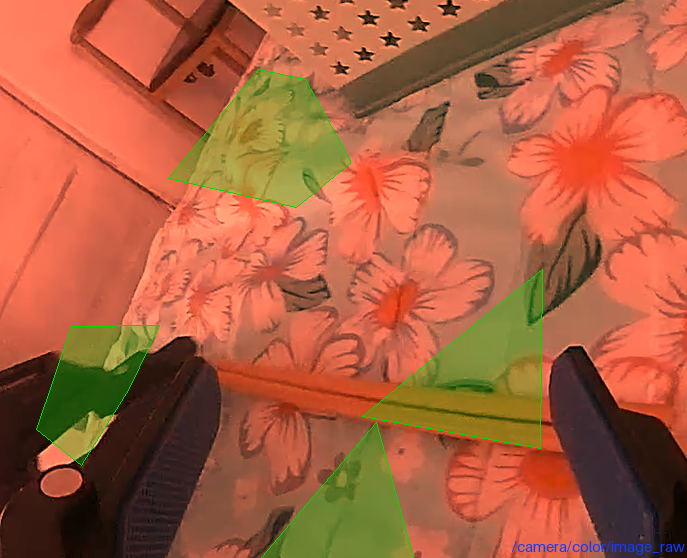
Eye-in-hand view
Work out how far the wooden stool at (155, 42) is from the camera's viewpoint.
1.728 m.
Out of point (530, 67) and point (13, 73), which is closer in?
Point (530, 67).
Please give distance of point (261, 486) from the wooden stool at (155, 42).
1.812 m.
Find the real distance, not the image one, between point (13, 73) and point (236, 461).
1.754 m.
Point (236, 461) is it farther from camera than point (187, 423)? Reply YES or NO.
YES.
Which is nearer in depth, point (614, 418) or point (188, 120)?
Point (614, 418).
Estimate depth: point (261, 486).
0.223 m.
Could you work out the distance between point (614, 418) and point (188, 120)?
1.738 m.
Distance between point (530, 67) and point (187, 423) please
0.198 m.
